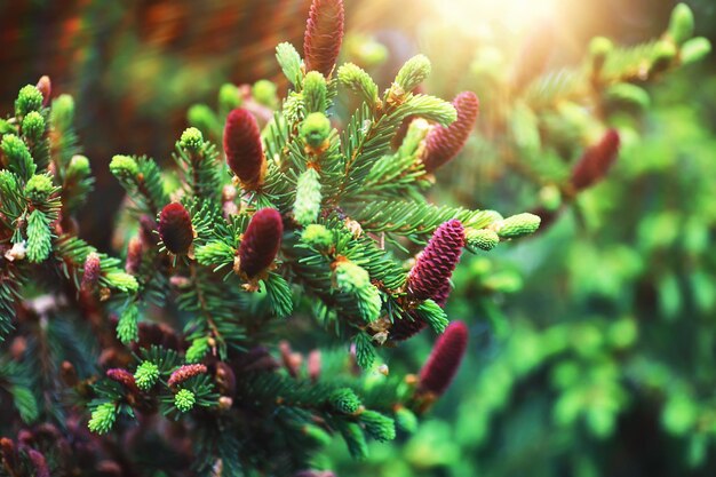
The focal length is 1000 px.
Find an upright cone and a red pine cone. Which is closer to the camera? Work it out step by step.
Upright cone: pixel (244, 148), depth ≈ 45.1 cm
Red pine cone: pixel (452, 133), depth ≈ 51.7 cm
Comparison: 45.1 < 51.7
Closer to the camera: upright cone
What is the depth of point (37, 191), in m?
0.463
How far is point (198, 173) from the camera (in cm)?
50.4
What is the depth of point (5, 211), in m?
0.477
